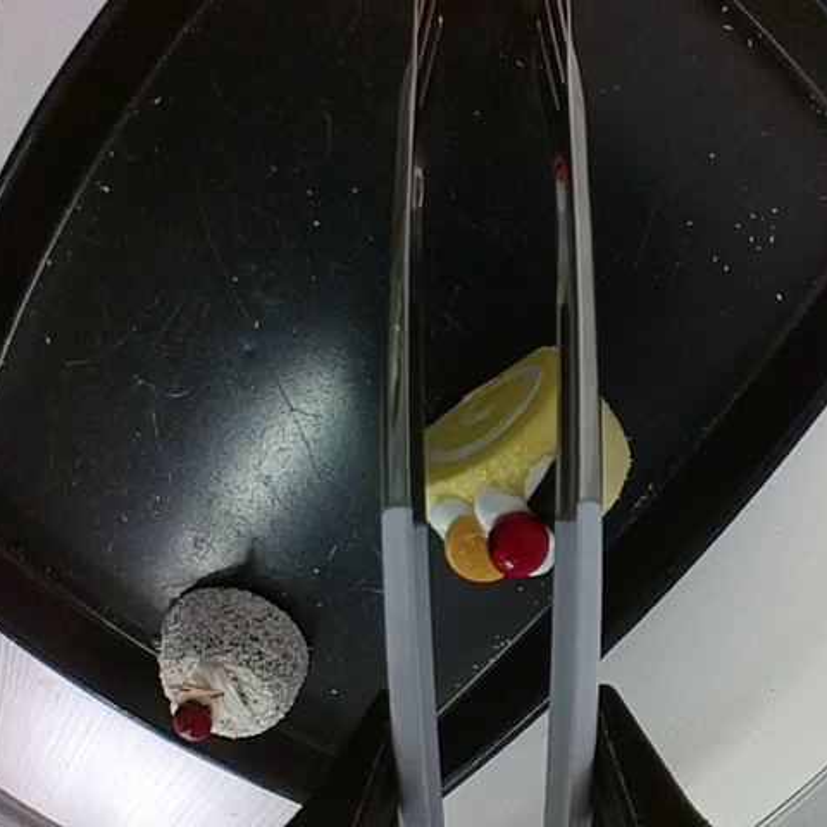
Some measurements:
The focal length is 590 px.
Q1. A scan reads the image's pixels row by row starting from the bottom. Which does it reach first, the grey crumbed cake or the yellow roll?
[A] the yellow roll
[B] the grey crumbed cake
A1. [B]

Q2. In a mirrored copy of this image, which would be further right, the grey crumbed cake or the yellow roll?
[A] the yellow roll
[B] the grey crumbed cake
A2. [B]

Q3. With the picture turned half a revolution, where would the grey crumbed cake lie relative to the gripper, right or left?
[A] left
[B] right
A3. [B]

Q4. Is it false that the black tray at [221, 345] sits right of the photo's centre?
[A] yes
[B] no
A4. [A]

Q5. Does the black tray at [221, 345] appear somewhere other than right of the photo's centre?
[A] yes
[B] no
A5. [A]

